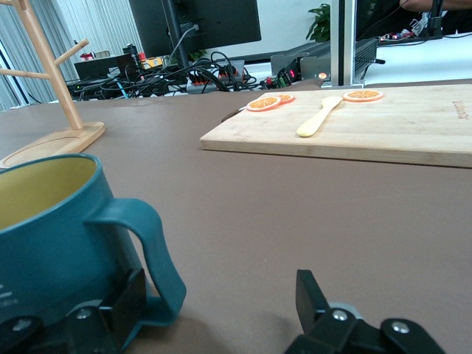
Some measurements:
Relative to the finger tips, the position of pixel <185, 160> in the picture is higher.
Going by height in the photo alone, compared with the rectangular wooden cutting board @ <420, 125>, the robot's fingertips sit lower.
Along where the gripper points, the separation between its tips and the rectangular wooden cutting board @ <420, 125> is 16.5 centimetres.
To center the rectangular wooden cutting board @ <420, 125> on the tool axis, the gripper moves 21.5 centimetres to the right and 11.0 centimetres up.
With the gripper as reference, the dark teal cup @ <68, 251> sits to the left.
